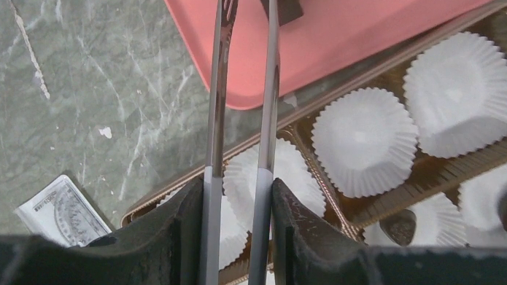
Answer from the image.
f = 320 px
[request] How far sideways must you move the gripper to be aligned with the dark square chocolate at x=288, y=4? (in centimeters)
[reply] right 3
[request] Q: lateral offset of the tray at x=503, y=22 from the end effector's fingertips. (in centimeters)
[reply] right 17
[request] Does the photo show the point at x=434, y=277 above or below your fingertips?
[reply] below
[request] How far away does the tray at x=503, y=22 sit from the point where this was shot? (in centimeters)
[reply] 20
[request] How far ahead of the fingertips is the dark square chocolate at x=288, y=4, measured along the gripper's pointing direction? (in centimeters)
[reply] 15
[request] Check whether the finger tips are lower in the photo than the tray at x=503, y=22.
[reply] yes
